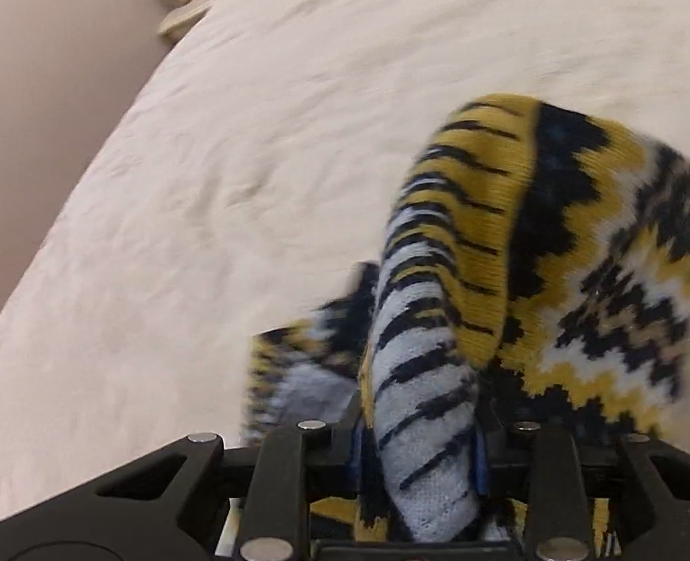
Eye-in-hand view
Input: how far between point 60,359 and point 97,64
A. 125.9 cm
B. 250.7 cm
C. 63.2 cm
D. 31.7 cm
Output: A
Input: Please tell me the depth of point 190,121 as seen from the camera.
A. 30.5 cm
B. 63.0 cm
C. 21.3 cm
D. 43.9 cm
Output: B
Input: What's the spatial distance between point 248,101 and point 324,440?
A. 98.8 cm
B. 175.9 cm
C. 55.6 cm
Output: C
